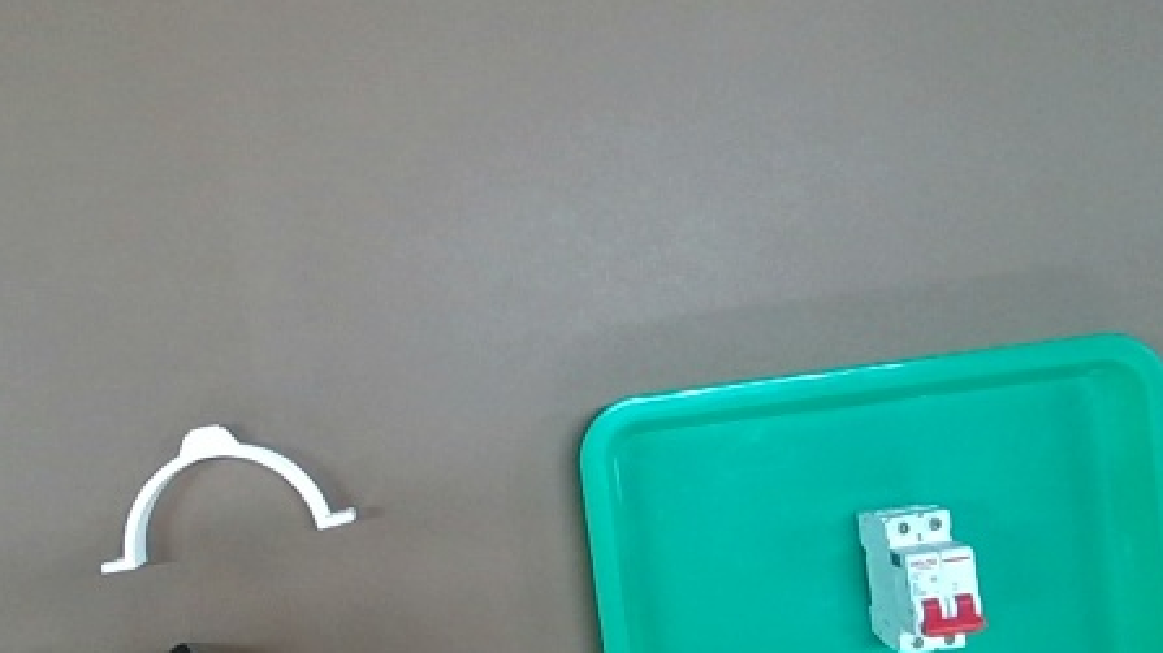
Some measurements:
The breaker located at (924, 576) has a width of 5.6 cm.
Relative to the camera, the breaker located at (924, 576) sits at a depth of 52.8 cm.
